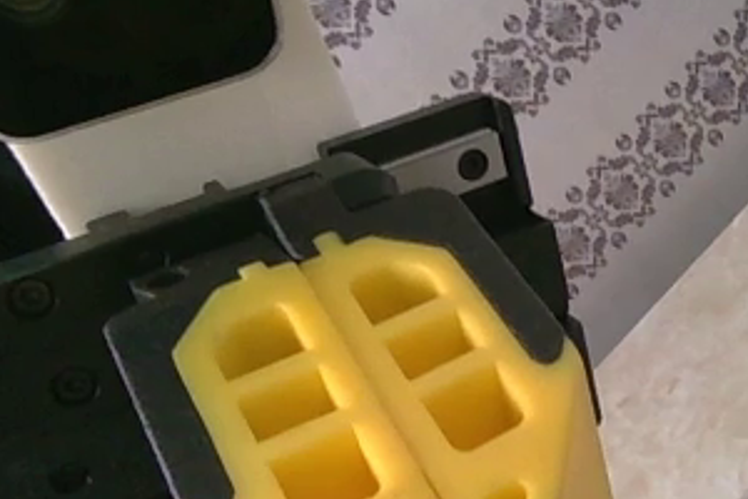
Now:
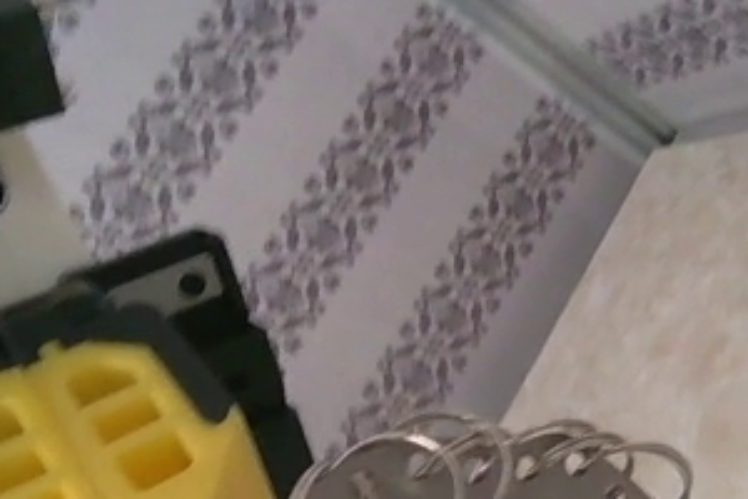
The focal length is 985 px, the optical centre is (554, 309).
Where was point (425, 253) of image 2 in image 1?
[660, 66]
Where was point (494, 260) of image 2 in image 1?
[728, 90]
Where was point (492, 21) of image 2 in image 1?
out of view
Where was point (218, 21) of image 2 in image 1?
out of view
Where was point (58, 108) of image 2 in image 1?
moved
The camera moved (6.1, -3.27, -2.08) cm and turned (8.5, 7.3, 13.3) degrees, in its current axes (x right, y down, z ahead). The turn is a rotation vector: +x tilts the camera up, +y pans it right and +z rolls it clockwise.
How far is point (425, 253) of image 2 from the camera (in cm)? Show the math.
Match in image 1: (660, 66)
Lens distortion: small
Corrected for the turn = (660, 66) rotated by (-8.5, -7.3, -13.3) degrees = (493, 213)
Shift in x = 493 − 425 = 68 px
Pixels from centre = 493 − 554 = -61 px
Depth = (focal length × move right − pixels from centre × move ahead) / shift = (985 × 6.1 − (-61) × (-2.08)) / 68 = (6008.5 − 126.88) / 68 = 5881.62 / 68 = 86.5 cm
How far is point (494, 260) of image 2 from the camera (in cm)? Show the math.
Match in image 1: (728, 90)
Lens distortion: small
Corrected for the turn = (728, 90) rotated by (-8.5, -7.3, -13.3) degrees = (563, 222)
Shift in x = 563 − 494 = 69 px
Pixels from centre = 563 − 554 = 9 px
Depth = (focal length × move right − pixels from centre × move ahead) / shift = (985 × 6.1 − 9 × (-2.08)) / 69 = (6008.5 − (-18.72)) / 69 = 6027.22 / 69 = 87.4 cm
